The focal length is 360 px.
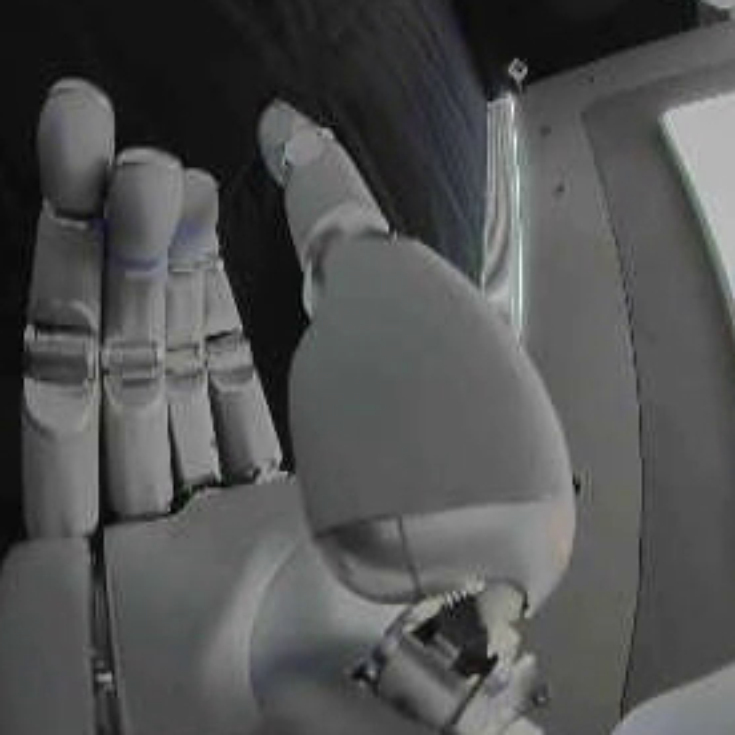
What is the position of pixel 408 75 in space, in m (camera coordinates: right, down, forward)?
(0.227, -1.011, 1.381)

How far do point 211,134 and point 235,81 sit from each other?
14.0 centimetres

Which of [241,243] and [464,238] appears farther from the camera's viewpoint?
[464,238]

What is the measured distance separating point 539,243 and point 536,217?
0.519 feet

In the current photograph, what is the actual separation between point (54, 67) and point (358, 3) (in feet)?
3.800

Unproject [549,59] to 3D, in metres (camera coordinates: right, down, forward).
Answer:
(1.437, -1.662, 2.090)

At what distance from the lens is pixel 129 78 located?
0.433 metres

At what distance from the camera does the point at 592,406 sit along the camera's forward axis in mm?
1348

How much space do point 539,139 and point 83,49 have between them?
7.948ft

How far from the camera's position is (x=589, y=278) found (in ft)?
5.056

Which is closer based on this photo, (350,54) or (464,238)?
(350,54)

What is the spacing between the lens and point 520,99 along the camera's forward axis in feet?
7.408

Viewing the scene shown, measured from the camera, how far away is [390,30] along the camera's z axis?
1.272 m

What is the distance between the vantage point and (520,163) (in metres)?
2.045

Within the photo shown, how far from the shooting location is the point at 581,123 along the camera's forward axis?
1.867m

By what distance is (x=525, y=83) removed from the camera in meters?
2.281

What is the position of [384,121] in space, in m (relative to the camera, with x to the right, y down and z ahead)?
(0.087, -0.703, 1.180)

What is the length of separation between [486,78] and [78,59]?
9.252 ft

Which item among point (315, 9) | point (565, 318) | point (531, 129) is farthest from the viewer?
point (531, 129)

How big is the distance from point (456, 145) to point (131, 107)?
68.43 inches

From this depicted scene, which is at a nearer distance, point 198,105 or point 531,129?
point 198,105

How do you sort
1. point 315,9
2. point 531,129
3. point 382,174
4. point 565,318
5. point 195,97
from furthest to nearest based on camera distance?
point 531,129 → point 565,318 → point 382,174 → point 315,9 → point 195,97

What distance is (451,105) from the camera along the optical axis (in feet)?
5.919
